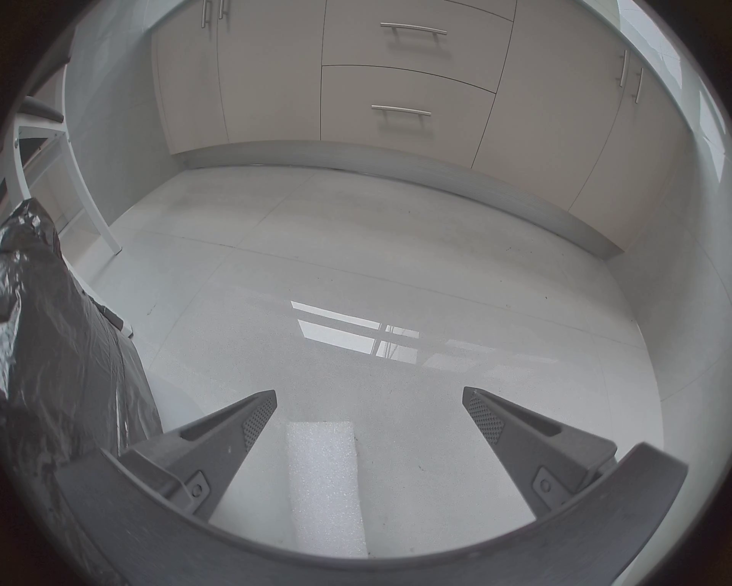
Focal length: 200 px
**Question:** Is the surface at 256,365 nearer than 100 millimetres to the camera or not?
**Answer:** no

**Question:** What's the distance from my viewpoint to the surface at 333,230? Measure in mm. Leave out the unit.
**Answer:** 392

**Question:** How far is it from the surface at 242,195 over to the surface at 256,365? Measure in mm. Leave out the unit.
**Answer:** 503

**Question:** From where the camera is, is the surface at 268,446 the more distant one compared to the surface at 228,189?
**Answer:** no

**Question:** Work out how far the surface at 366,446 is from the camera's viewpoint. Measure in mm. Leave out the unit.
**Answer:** 176

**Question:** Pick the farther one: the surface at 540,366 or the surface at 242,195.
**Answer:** surface at 242,195

